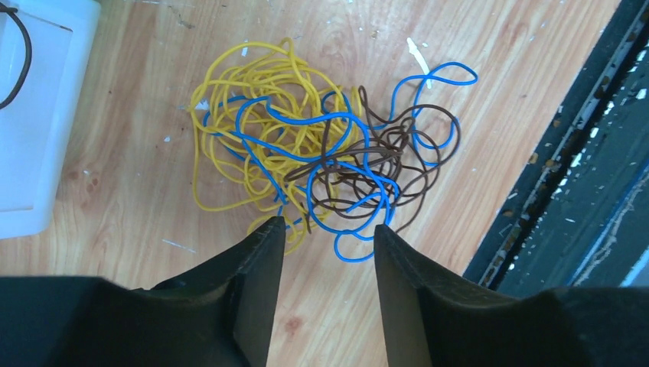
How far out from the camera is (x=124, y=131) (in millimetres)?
190

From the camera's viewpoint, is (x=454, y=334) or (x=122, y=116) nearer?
(x=454, y=334)

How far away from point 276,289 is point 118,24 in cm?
16.2

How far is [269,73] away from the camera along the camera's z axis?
0.628ft

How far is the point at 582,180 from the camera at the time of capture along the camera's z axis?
0.849 feet

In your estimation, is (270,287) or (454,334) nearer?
(454,334)

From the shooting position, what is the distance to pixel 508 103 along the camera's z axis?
22.6cm

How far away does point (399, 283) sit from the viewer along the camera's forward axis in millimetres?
93

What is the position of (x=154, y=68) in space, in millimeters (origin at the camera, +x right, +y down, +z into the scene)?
(-98, -66, 183)

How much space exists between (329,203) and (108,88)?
14.6cm

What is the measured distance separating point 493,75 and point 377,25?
86mm

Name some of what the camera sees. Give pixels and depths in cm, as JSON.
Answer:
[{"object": "black rail", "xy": [581, 176], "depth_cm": 25.7}]

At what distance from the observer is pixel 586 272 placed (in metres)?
0.28

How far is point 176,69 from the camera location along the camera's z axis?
0.18 m

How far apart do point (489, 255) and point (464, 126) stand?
116 mm

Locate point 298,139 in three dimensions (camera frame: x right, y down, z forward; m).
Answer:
(-0.019, -0.028, 0.197)

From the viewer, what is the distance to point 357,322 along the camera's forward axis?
0.867ft

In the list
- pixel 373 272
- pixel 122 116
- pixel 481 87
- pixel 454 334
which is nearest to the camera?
pixel 454 334
